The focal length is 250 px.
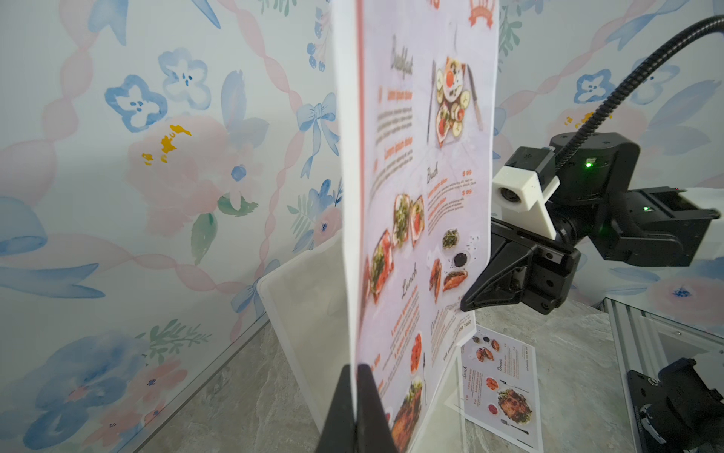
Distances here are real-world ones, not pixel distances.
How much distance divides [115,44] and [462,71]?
386 millimetres

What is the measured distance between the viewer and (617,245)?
26.6 cm

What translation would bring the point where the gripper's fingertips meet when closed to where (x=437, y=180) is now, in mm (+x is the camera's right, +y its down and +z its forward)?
(49, -79, 59)

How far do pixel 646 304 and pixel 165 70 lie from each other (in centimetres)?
111.8

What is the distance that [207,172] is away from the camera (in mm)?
426

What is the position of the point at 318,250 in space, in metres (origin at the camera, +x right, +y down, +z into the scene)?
(-0.058, 0.028, 0.380)

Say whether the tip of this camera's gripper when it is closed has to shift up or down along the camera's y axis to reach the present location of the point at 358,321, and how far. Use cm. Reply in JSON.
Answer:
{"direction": "up", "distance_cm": 2.3}

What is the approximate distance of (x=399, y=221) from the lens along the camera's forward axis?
112 mm

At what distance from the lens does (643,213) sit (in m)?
0.26

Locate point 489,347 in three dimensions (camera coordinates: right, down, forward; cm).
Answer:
(30.1, 24.7, 57.3)

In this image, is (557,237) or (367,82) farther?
(557,237)

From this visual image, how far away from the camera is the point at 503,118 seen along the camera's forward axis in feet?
2.09

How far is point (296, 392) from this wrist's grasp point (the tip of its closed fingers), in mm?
483

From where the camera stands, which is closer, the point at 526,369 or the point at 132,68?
the point at 132,68

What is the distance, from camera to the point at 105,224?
0.33 metres

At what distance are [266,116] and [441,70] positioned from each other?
0.44 metres

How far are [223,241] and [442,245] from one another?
443mm

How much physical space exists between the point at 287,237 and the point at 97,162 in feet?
1.24

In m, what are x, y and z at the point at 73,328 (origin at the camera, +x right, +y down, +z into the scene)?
(-0.374, 0.120, 0.333)

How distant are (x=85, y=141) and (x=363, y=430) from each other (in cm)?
41.7

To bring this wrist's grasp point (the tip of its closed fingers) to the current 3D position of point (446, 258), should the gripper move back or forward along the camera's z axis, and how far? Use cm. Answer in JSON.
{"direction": "forward", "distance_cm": 10.4}

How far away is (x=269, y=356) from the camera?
550mm

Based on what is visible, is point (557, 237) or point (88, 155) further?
point (88, 155)

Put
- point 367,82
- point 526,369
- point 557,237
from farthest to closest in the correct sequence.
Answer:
point 526,369 → point 557,237 → point 367,82

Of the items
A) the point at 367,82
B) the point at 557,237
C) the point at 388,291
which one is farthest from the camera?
the point at 557,237

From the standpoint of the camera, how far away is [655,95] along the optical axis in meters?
0.47

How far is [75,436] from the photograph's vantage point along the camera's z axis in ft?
1.22
